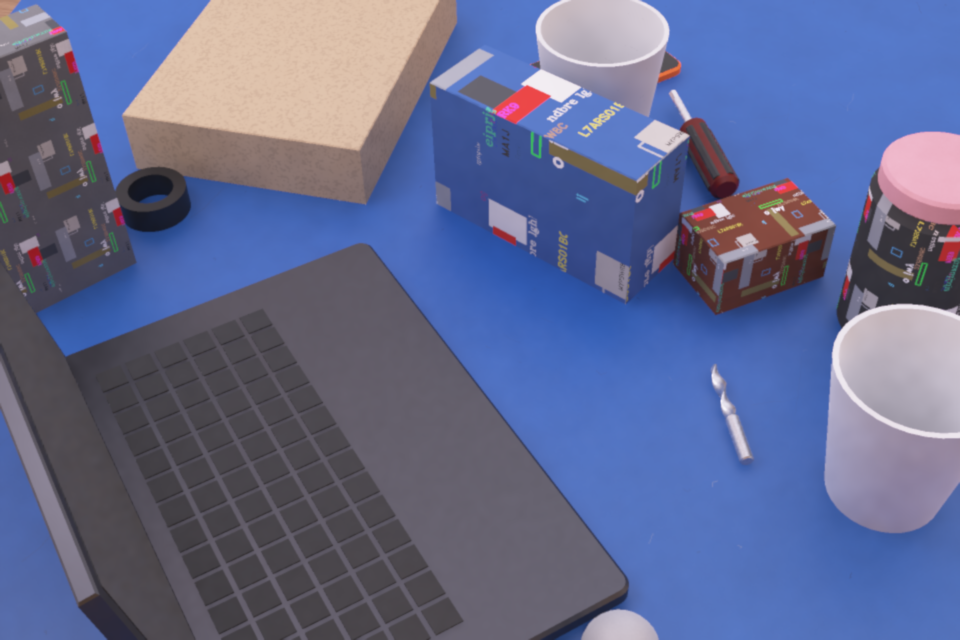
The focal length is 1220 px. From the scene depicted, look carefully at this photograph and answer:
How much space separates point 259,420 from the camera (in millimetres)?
718

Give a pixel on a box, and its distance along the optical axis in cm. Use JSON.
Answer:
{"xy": [558, 170], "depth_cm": 76.4}

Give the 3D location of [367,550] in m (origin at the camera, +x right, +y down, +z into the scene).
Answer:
(-0.060, 0.124, 0.653)

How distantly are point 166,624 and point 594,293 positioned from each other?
37.5 centimetres

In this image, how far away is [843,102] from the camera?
0.948 m

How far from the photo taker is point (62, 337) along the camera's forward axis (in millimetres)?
787

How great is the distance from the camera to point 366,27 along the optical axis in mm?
945

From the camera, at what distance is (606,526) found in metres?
0.676

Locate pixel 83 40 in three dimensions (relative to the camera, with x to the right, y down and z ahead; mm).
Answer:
(-336, -237, 1032)

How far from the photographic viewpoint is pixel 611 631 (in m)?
0.587

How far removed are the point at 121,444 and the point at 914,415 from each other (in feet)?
1.495

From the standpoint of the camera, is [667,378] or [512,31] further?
[512,31]

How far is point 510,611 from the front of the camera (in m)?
0.626

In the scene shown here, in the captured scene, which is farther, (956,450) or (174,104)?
(174,104)

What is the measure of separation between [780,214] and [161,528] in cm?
42.8

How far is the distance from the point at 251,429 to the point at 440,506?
0.411 ft

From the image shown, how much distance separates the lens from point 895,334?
66.1cm

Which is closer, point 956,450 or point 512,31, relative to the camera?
point 956,450
